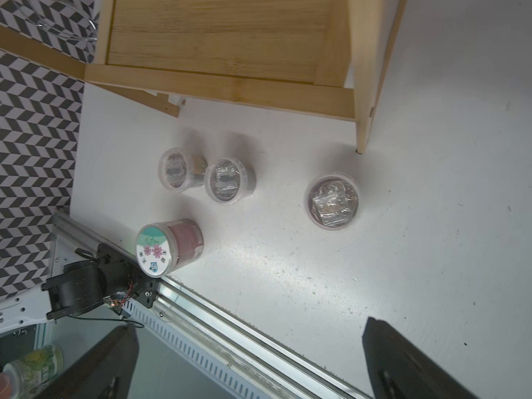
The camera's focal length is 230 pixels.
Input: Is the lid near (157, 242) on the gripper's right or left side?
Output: left
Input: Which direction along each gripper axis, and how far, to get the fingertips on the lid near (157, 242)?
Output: left: 127 mm, down: 139 mm, forward: 241 mm
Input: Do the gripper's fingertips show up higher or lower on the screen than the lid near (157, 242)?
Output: lower
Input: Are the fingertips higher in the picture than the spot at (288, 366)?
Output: yes
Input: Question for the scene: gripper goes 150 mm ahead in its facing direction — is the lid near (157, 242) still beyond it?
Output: yes
